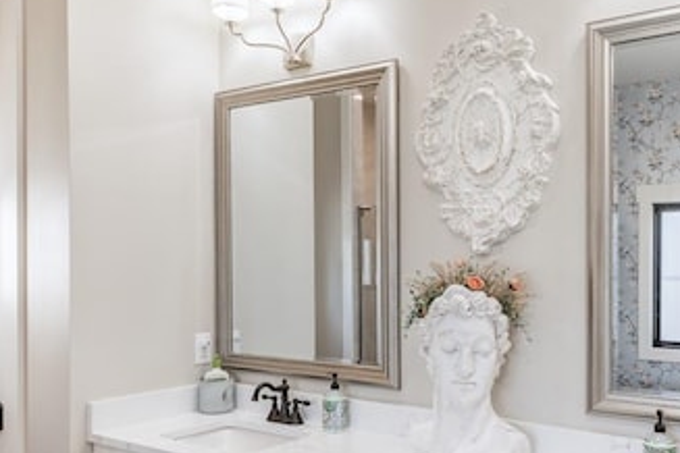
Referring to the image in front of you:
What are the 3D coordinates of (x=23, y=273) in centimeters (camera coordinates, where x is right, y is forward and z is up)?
(-104, 243, -18)

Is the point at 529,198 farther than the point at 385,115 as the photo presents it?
No

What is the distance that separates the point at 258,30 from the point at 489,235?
1.28 m

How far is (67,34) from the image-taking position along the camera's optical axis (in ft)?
7.69

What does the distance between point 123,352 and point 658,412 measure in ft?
5.70

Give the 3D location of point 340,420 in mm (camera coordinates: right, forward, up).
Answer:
(3, 2172, -658)

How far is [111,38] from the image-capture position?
2.44 m

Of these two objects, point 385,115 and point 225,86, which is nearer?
point 385,115

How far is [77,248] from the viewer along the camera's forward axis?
2.27m

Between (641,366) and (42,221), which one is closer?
(641,366)

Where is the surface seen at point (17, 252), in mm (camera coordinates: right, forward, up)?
(-1064, 2452, -107)

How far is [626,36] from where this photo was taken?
1.70 m

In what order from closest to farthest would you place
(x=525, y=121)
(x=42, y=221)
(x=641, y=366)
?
(x=641, y=366)
(x=525, y=121)
(x=42, y=221)

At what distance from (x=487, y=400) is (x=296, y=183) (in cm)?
111

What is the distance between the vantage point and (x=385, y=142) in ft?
7.17

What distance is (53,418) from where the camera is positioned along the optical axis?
7.41ft

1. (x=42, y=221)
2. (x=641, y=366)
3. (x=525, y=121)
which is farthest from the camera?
(x=42, y=221)

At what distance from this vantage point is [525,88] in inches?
74.8

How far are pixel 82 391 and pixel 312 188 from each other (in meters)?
1.01

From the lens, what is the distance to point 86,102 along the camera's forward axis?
234 cm

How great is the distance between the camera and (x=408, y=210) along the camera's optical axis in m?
2.14

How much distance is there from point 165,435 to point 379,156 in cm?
115

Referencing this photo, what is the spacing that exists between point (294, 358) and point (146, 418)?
1.77 ft
